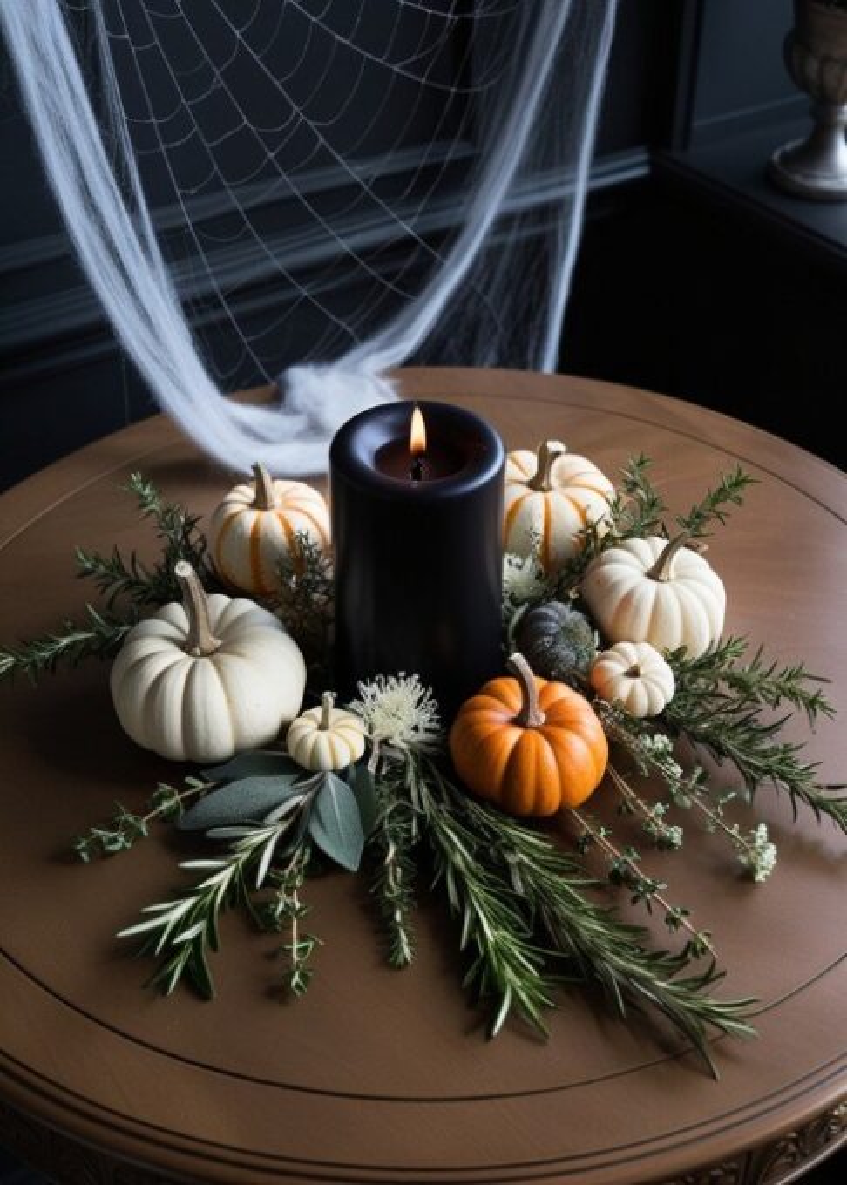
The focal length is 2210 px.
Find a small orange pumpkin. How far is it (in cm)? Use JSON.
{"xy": [528, 743], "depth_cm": 97.7}
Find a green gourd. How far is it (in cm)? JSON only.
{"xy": [558, 642], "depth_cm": 103.7}
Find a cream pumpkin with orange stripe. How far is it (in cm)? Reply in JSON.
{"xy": [264, 530], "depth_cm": 109.8}
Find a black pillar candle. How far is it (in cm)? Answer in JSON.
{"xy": [417, 549], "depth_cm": 98.0}
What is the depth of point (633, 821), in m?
1.01
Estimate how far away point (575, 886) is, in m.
0.96
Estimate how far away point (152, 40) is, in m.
1.37
